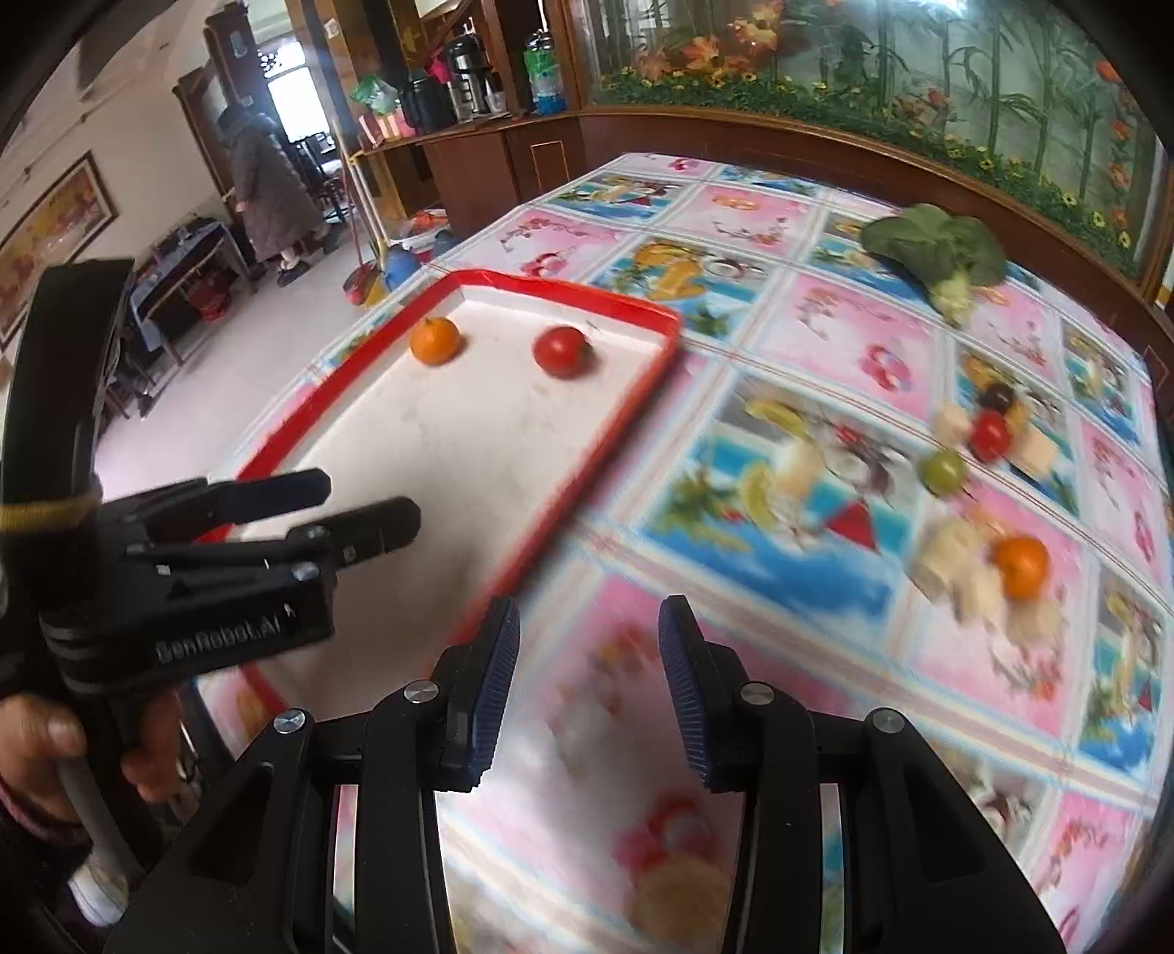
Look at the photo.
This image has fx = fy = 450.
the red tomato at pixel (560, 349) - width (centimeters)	3.2
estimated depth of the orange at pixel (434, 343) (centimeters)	28.0
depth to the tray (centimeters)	24.7
